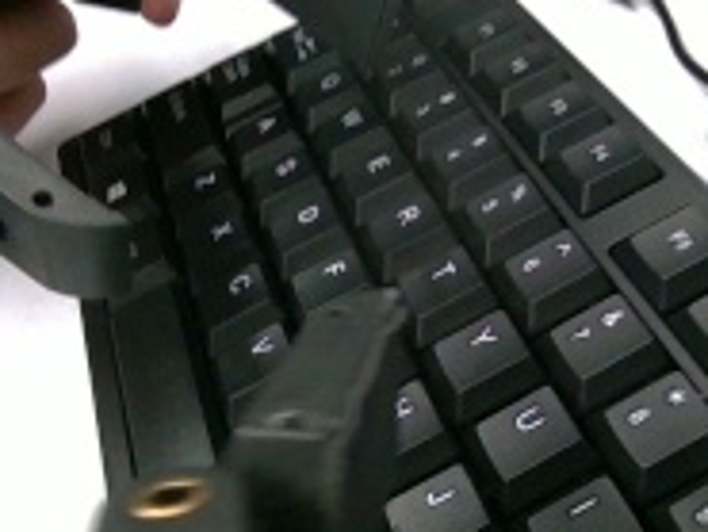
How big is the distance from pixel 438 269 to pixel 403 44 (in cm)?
7.8

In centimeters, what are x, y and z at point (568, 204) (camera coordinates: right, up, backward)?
(4.4, 1.2, -16.5)

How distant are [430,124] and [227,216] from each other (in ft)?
0.166

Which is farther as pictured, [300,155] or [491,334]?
[300,155]

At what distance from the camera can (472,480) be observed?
0.136m

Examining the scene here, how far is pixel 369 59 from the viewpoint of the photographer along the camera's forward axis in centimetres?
19.6

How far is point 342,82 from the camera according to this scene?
0.214 meters

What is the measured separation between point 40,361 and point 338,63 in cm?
10.3

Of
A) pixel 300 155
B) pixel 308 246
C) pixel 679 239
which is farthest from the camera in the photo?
pixel 300 155

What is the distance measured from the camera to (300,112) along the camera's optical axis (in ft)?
0.702

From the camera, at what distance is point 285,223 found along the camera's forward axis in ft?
0.616

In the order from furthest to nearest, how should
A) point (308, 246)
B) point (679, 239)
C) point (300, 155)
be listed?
point (300, 155) → point (308, 246) → point (679, 239)

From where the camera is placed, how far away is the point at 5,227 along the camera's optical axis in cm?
14.6

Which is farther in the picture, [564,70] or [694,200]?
[564,70]

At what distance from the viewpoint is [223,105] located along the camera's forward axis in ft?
0.742

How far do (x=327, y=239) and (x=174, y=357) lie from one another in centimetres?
3.9

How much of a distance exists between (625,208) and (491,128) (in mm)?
40

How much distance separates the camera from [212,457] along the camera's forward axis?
151 mm

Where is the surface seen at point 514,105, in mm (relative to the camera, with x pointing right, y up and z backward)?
(37, 37, -188)

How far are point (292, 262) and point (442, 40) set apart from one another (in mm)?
76

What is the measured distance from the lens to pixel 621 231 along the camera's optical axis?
0.507 feet

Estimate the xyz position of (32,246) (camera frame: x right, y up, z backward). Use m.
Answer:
(-0.050, 0.003, -0.143)

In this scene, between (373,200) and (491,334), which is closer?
(491,334)
